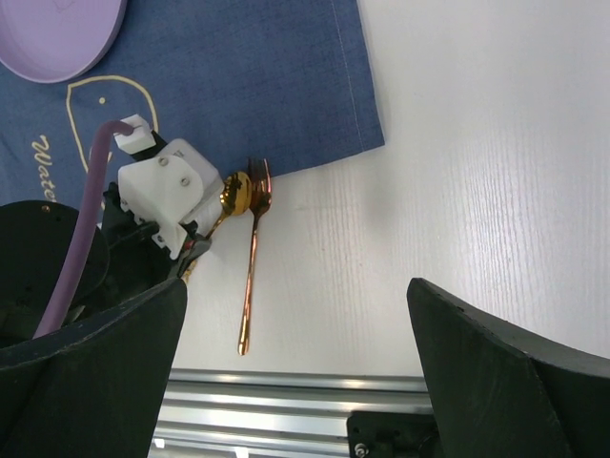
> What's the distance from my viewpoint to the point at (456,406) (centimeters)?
Roughly 10.4cm.
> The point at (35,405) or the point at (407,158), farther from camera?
The point at (407,158).
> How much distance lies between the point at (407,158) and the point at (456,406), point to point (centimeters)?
Roughly 25.9cm.
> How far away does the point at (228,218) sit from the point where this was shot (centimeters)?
Roughly 38.9cm.
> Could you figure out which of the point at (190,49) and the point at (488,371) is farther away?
The point at (190,49).
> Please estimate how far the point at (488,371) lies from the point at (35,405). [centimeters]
Roughly 9.3cm.
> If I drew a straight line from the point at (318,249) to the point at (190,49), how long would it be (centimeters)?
Roughly 23.6cm.
